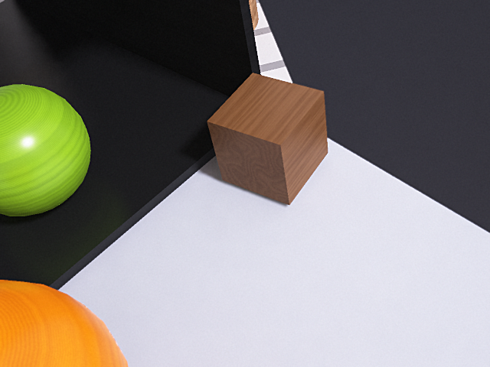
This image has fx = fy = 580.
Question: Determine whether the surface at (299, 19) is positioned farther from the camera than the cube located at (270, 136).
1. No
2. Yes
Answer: 2

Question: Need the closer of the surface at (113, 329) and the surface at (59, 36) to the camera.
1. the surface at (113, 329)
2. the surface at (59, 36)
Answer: 1

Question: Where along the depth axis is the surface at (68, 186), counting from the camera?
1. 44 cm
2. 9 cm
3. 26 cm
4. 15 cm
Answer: 3

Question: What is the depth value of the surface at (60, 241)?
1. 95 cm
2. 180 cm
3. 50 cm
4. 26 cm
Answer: 4

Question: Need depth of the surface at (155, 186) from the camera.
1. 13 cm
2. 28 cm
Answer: 2

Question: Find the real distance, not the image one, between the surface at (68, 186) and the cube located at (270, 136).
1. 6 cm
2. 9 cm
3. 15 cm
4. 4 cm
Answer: 2

